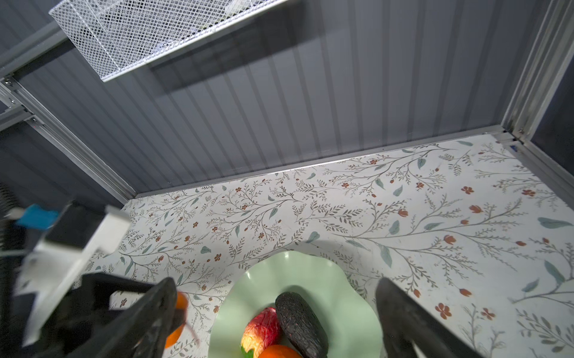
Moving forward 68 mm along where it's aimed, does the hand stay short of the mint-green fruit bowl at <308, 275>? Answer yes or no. Yes
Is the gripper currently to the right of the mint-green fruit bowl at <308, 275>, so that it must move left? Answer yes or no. No
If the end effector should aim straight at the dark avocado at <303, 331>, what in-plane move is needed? Right: 37 mm and down: 203 mm
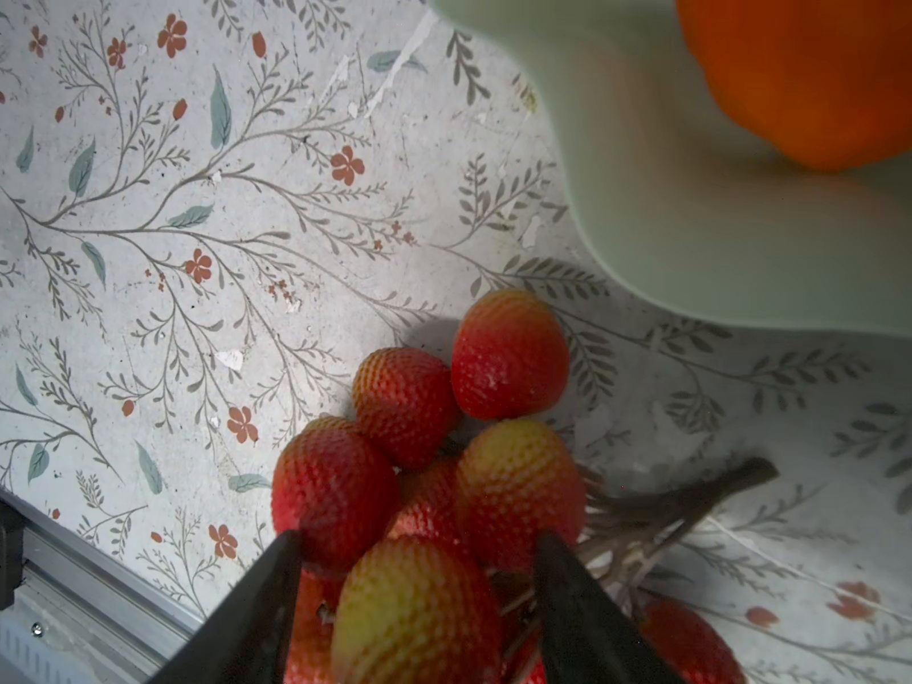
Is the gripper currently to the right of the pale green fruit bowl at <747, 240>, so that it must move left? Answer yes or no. No
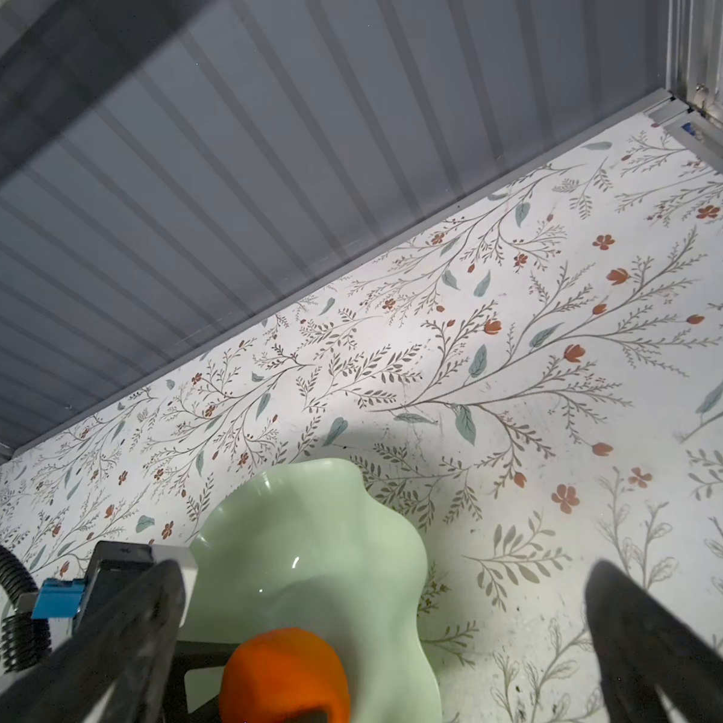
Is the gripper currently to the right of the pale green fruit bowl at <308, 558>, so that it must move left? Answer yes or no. Yes
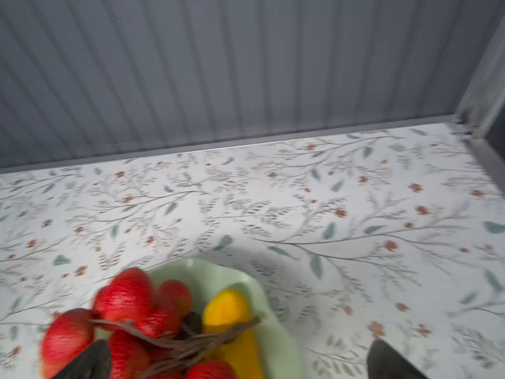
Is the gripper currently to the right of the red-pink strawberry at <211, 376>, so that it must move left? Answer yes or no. Yes
